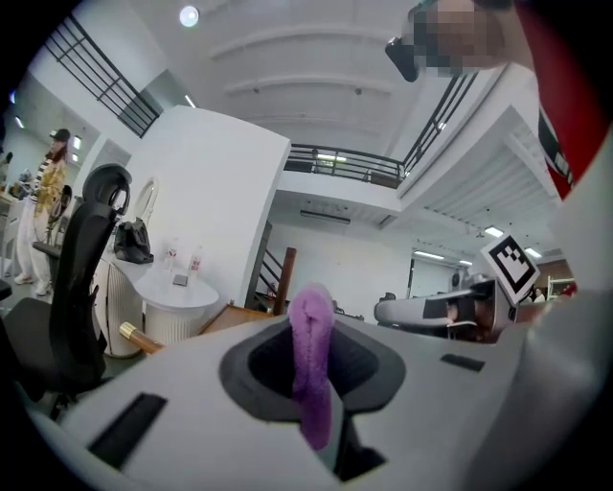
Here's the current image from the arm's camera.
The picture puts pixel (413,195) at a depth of 189 cm.
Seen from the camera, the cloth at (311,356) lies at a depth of 9 cm.
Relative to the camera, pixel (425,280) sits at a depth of 476 cm.
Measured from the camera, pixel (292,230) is 368 cm away.
